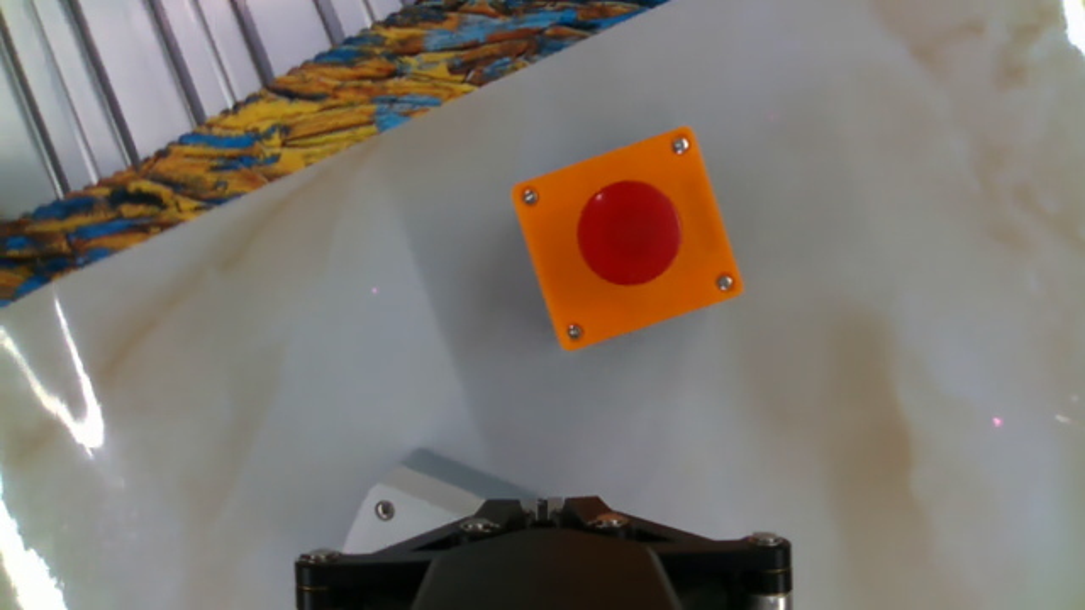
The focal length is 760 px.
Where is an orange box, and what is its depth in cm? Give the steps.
Position in the image: (597, 226)
Opposite edges: (537, 269), (718, 209)
Apparent size = sqrt((718 - 537)**2 + (269 - 209)**2) = 191 px
Real size ~ 7.7 cm
Distance from the camera = focal length * real size / apparent size = 760 * 7.7 / 191 = 30.6 cm
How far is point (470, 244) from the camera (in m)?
0.379
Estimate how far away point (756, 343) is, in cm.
37.3
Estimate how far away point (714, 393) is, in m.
0.374
